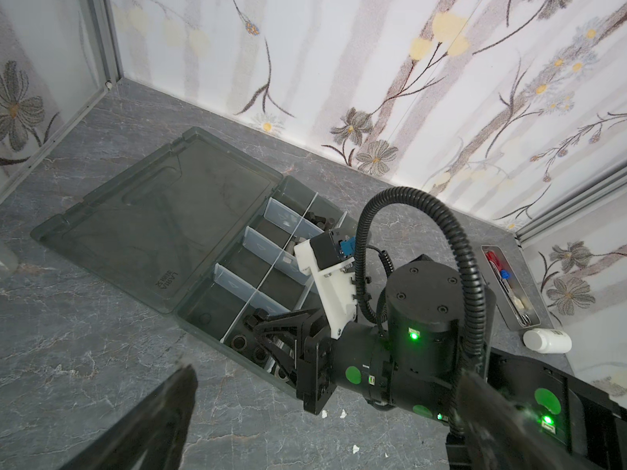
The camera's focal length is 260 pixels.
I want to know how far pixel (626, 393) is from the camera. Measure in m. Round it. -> about 0.57 m
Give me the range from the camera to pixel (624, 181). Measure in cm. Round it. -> about 64 cm
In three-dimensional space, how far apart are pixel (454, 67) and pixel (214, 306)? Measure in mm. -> about 609 mm
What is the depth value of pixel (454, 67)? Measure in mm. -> about 517 mm
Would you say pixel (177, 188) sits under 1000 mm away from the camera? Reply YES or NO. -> YES
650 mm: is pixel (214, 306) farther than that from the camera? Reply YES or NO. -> NO
